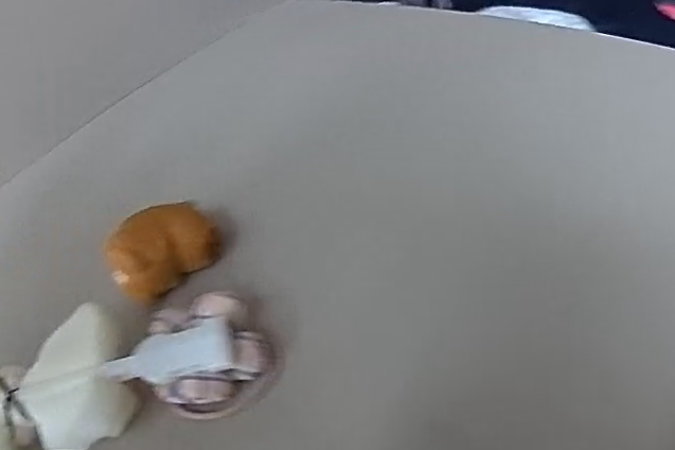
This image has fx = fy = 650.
Input: Which direction, right or left, is a sideways-moving arm going if it passes over the brown plush at (163, 248) before the white plush at (52, 397)?
Output: left
Input: Right or left: which direction should I push the brown plush at (163, 248) to widen its gap from the photo's centre line?
Output: left
